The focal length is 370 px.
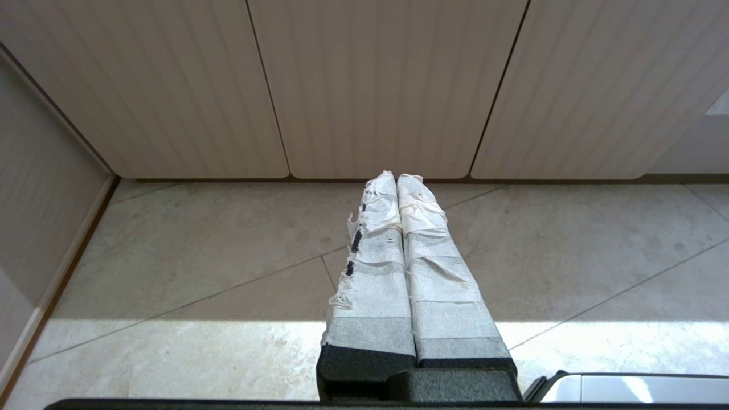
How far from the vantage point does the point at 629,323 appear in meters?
0.749

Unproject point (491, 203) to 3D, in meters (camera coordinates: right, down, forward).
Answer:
(0.313, -0.020, 0.931)

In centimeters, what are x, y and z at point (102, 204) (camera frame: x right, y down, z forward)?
(-65.6, -1.7, 90.4)

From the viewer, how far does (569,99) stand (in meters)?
0.707

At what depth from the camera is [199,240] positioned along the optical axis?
865 millimetres

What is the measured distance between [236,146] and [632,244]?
36.88 inches

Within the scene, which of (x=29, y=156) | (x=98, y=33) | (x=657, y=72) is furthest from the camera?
(x=29, y=156)

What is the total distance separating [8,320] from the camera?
0.689 m

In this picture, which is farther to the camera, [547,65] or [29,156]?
[29,156]

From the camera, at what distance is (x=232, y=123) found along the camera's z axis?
75.5cm

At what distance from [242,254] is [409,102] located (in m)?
0.500

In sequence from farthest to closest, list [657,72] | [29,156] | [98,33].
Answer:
1. [29,156]
2. [657,72]
3. [98,33]

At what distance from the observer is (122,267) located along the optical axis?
0.823m

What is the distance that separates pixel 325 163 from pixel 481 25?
43.7cm

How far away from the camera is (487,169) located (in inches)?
34.77

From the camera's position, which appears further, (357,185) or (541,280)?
(357,185)

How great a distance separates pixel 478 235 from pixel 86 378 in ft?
2.823

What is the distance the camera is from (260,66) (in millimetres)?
646

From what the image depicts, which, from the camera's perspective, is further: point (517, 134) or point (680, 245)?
point (680, 245)

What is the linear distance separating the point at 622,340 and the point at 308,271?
0.656 meters

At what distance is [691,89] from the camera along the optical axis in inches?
27.01

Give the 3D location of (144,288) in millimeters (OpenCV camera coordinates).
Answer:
(-484, 170, 794)

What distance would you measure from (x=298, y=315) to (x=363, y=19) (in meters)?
0.568
